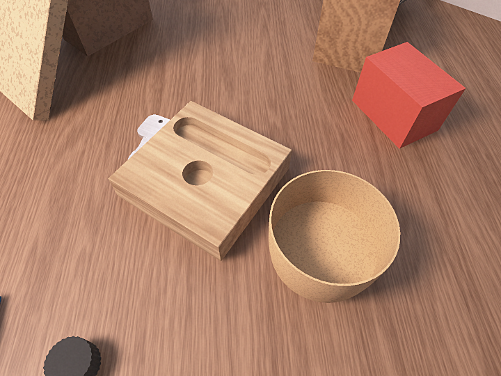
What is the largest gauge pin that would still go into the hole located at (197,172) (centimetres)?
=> 2.2 cm.
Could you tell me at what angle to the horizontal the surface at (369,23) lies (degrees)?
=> 90°.
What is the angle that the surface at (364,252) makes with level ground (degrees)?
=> 0°.
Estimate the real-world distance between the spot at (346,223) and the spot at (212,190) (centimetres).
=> 9.6 cm.
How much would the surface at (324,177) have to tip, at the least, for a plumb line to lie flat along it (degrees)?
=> 1°.
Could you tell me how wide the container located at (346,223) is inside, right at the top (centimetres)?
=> 7.4 cm.
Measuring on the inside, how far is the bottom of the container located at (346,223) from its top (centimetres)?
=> 3.5 cm.
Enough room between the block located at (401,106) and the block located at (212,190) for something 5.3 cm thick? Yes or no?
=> Yes.
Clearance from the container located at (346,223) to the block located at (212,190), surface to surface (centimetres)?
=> 1.5 cm.
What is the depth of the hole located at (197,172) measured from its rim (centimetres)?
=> 1.1 cm.
